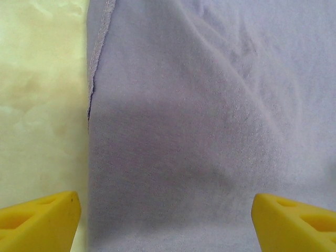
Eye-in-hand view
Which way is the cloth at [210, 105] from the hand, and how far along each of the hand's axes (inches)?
1.4 right, then 0.6 up, then 3.4 forward
